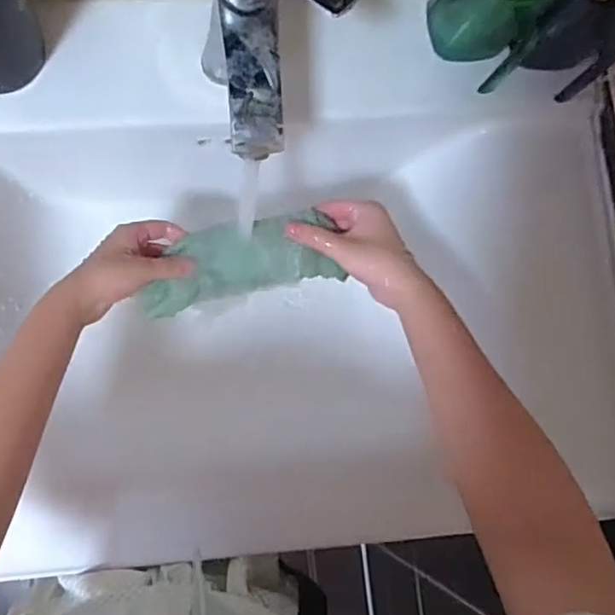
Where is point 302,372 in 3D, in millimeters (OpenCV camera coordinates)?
(-10, 67, 632)

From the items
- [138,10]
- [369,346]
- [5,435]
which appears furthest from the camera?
[369,346]

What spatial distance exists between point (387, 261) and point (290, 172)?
0.612 ft

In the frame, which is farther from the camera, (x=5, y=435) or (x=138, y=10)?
(x=138, y=10)

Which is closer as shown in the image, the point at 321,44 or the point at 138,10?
the point at 138,10

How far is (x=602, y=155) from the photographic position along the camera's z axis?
0.634 meters

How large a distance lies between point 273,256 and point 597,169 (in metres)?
0.340

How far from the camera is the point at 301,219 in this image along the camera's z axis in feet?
1.724

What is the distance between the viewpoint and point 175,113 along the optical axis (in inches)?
22.29

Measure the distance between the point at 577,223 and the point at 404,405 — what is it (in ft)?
0.785

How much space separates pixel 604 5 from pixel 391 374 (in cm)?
35.3

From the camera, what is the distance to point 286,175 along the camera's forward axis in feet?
2.084

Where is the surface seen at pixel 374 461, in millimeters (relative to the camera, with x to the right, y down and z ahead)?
(59, 149, 605)

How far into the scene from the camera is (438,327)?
49.0 centimetres

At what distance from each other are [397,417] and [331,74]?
1.183 feet

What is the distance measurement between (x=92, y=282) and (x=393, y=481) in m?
0.343

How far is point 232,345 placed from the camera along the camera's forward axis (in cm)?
63.2

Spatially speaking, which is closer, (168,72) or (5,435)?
(5,435)

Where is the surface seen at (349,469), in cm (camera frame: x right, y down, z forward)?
(3.6, 16.1, 61.2)

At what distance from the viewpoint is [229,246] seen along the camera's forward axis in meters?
0.515

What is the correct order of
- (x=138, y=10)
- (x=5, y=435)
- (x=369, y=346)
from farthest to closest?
1. (x=369, y=346)
2. (x=138, y=10)
3. (x=5, y=435)

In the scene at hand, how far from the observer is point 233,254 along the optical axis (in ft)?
1.701

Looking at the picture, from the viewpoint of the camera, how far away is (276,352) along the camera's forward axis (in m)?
0.634
